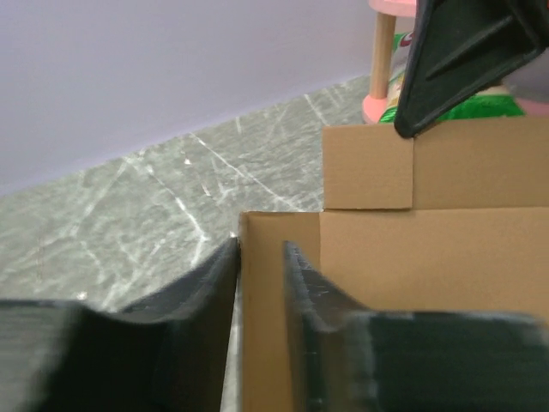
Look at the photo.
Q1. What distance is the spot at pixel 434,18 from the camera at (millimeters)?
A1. Depth: 185 mm.

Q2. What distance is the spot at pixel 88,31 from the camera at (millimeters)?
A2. Depth: 466 mm.

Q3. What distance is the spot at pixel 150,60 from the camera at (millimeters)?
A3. Depth: 525 mm.

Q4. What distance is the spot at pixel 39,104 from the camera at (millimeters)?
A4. Depth: 488 mm.

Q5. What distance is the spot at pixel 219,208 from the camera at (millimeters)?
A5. Depth: 450 mm.

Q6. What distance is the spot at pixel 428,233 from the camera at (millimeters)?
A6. Depth: 219 mm.

